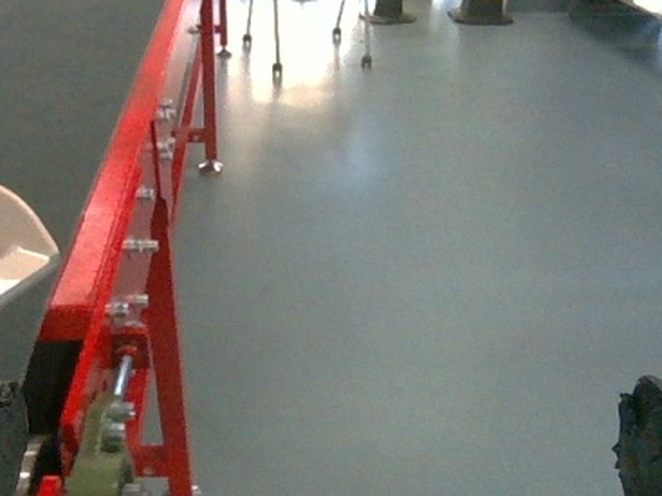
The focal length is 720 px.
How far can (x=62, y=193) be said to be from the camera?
623 millimetres

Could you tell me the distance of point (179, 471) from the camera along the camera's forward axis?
48.87 inches

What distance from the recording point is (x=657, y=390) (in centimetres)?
10.1

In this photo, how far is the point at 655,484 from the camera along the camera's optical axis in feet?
0.309

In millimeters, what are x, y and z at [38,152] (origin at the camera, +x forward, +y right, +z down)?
(694, -293, -96)

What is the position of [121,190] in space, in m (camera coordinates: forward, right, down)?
(0.626, -0.187, -0.052)

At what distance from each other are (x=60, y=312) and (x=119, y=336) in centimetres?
5.2

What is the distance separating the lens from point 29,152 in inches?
27.31

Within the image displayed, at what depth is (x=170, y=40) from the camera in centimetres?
101.4

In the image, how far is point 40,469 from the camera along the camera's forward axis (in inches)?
13.95

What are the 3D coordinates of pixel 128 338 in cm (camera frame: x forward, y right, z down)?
(48.4, -13.9, 6.2)

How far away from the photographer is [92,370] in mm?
414

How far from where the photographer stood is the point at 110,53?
3.140 feet
